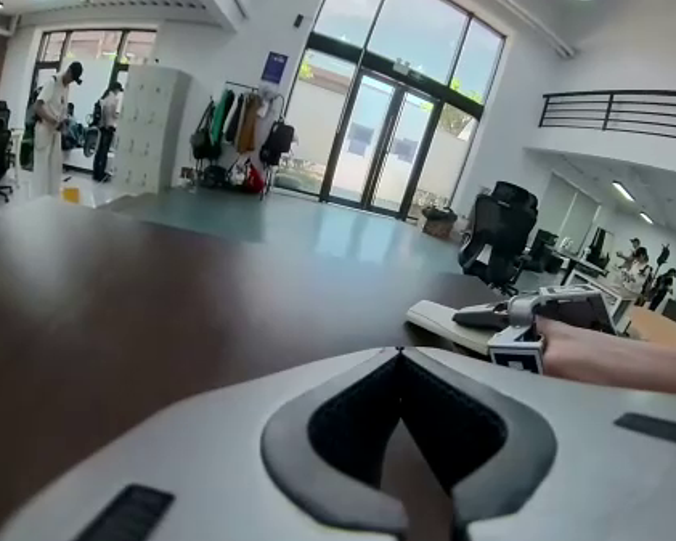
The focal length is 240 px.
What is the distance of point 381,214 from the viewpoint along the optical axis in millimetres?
4440

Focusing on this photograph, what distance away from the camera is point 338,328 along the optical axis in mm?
372

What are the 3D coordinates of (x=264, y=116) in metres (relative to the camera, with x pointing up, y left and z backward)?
(2.127, 1.147, -3.064)

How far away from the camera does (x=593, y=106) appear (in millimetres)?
2060

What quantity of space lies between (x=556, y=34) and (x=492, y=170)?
3206mm

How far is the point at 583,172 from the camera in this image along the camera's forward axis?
3475 millimetres

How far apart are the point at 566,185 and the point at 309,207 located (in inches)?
231.64

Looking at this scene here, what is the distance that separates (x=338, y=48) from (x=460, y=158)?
9.886 feet

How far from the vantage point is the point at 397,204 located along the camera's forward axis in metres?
4.395

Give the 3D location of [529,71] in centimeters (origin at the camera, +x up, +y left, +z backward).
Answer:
(387.8, -358.0, -277.0)

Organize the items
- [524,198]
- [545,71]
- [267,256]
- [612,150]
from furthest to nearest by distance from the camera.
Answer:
[545,71]
[612,150]
[524,198]
[267,256]

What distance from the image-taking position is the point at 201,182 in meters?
3.391

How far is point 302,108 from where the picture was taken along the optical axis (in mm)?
3437

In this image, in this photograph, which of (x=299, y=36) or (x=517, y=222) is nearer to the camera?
(x=517, y=222)

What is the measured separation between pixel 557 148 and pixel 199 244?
5.269m

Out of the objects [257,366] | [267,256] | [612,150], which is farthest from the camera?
[612,150]

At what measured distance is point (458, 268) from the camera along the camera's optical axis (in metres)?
2.967

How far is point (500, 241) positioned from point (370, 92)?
11.119 feet

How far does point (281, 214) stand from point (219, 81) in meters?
2.249

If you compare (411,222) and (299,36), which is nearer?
(299,36)

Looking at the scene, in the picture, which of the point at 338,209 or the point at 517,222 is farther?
the point at 338,209

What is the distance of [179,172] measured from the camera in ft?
11.286

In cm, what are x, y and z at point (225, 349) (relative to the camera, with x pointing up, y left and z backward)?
(-9.5, 13.6, -29.1)
